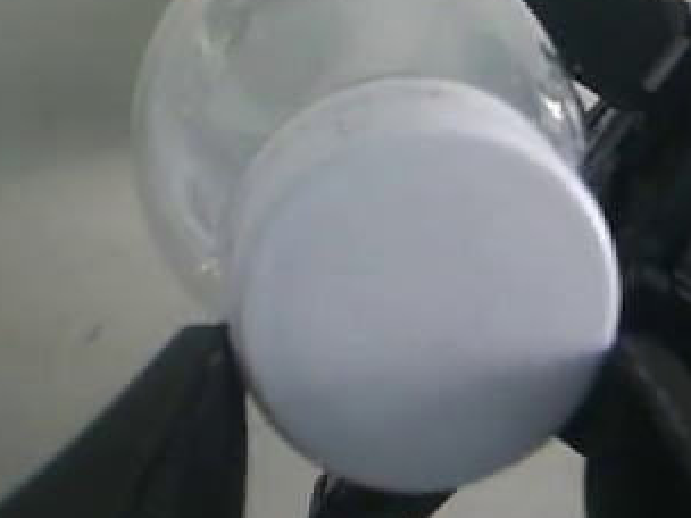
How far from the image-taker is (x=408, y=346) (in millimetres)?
106

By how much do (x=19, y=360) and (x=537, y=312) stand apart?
0.241 metres

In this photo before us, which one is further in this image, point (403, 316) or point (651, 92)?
point (651, 92)

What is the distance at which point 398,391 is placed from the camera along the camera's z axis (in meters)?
0.105

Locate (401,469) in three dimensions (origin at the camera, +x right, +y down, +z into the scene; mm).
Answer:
(4, 16, 90)

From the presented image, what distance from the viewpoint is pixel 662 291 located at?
0.656 ft

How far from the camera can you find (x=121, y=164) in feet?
1.036

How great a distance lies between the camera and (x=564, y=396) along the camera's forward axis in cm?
10.8

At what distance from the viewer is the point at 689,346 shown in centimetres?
20.1

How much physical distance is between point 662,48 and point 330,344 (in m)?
0.133

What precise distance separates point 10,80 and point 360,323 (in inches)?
8.85

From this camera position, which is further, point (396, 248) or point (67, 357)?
point (67, 357)

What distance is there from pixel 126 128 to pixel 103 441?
231 millimetres

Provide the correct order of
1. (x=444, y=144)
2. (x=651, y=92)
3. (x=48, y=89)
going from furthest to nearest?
(x=48, y=89) → (x=651, y=92) → (x=444, y=144)

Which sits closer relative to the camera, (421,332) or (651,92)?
(421,332)

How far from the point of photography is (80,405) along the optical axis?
12.89 inches

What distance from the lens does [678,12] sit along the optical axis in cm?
20.9

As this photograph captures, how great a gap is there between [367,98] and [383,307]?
0.76 inches

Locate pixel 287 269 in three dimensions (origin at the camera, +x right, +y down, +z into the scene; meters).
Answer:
(-0.005, 0.001, 0.102)

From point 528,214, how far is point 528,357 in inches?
0.54

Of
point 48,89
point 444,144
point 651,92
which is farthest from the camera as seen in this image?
point 48,89

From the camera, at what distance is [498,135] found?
0.328ft

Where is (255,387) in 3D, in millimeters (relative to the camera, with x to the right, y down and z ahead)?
(-8, 12, 107)
